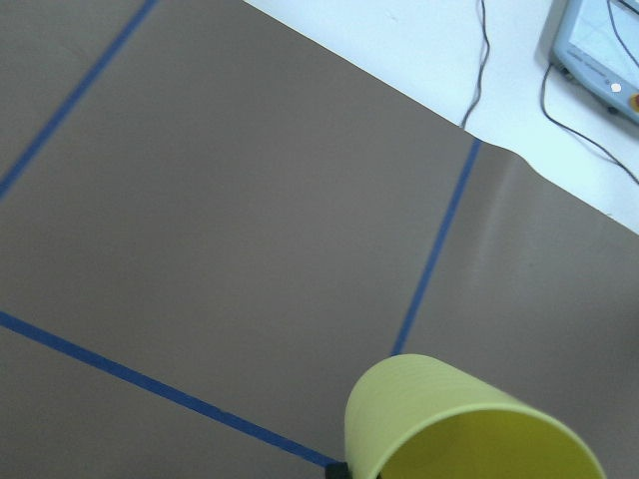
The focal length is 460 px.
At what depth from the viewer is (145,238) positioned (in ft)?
1.407

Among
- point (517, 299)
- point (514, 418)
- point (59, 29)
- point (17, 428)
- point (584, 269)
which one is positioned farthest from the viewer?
point (584, 269)

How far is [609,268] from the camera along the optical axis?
57.7cm

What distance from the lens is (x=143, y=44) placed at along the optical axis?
0.470 metres

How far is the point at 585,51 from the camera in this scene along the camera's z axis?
75.9 cm

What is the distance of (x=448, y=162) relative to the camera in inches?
21.38

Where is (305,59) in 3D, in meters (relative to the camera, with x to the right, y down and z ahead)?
(-0.017, -0.204, 0.518)

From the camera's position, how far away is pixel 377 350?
0.469 meters

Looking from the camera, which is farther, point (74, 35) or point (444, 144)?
point (444, 144)

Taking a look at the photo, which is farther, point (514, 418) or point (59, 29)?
point (59, 29)

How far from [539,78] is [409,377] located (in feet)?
2.368

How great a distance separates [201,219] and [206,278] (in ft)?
0.192

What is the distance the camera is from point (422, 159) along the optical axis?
1.752 ft

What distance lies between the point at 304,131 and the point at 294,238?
119 mm

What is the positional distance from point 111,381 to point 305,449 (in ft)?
0.597

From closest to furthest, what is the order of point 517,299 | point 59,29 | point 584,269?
point 59,29
point 517,299
point 584,269

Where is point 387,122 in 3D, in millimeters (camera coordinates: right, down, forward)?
(78, -137, 531)

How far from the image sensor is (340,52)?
0.658 metres

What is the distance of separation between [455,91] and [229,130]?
39.2 centimetres

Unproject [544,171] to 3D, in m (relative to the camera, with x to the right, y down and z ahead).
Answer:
(0.349, -0.111, 0.721)

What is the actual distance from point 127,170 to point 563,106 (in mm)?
683

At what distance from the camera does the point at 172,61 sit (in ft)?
1.558

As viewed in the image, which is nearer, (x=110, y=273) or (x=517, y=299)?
(x=110, y=273)
